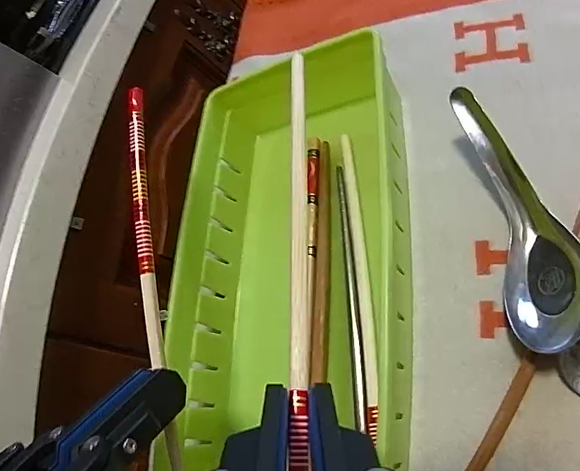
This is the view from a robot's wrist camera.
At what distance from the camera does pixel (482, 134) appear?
Looks like 6.9 inches.

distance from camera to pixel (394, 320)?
Maybe 6.4 inches.

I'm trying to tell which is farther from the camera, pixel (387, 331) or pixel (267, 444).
The more distant is pixel (387, 331).

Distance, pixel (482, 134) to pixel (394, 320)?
~3.7 inches

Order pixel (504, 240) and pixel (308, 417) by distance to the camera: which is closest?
Pixel (308, 417) is nearer.

